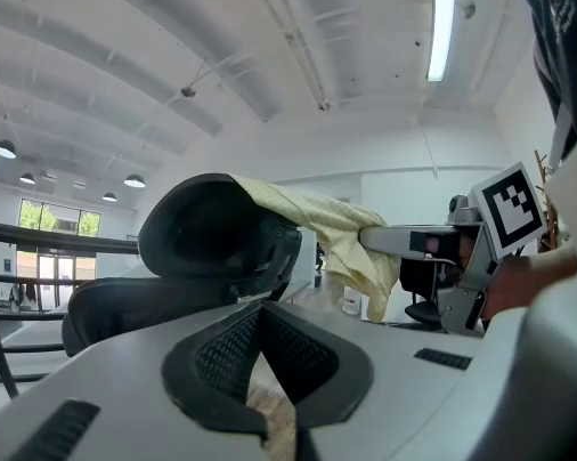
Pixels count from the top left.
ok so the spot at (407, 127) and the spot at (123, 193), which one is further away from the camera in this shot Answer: That would be the spot at (123, 193).
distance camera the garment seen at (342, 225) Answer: That's 18 centimeters.
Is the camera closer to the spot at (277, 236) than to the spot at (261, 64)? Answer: Yes.
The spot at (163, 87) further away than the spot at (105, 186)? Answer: No.
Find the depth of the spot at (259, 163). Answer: The spot at (259, 163) sits about 314 centimeters away.
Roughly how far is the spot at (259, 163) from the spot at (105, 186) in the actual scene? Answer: Close to 530 centimeters.
